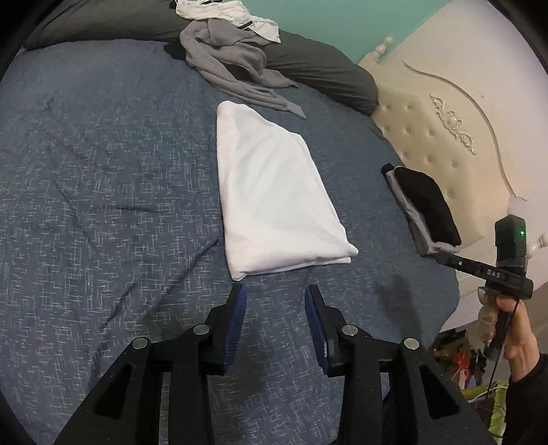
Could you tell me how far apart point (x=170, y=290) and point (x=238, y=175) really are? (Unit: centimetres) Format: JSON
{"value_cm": 18.6}

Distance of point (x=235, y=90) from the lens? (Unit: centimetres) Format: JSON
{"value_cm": 42.8}

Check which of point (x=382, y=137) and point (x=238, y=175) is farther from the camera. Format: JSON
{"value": "point (x=382, y=137)"}

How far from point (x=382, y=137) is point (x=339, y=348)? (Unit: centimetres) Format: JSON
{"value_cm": 110.6}

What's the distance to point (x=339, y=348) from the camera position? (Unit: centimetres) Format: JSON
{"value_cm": 6.6}

